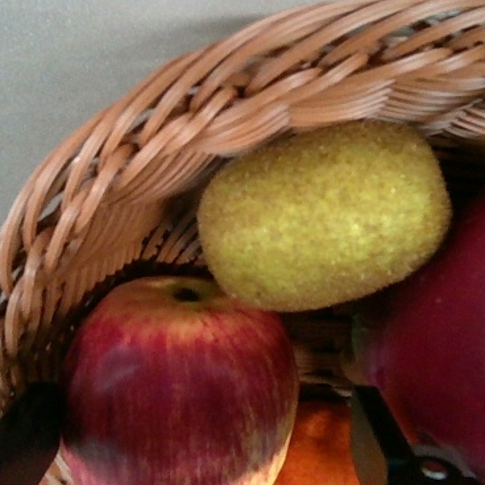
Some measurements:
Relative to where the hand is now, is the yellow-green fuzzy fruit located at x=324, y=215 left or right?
To center on the yellow-green fuzzy fruit located at x=324, y=215, the arm must translate right.

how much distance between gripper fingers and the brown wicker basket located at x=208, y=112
The distance from the fingertips to the brown wicker basket located at x=208, y=112 is 0.103 m.

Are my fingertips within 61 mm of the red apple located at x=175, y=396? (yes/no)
Yes

